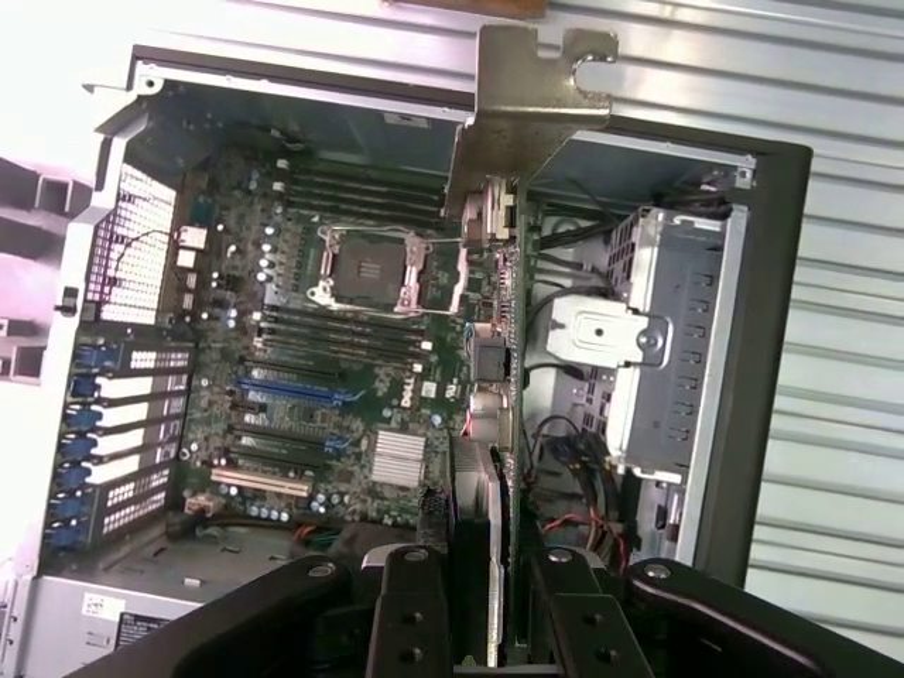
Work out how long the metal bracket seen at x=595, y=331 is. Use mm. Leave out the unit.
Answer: 86
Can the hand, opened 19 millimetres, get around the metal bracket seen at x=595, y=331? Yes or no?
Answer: no
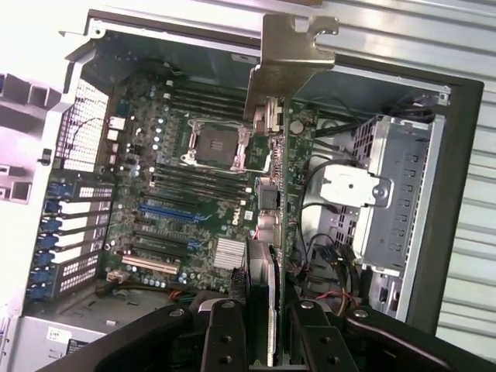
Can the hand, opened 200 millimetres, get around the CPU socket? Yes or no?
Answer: yes
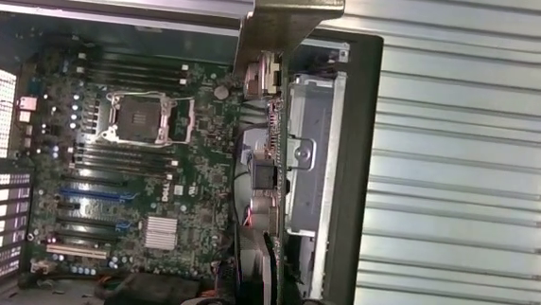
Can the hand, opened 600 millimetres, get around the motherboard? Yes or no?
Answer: yes
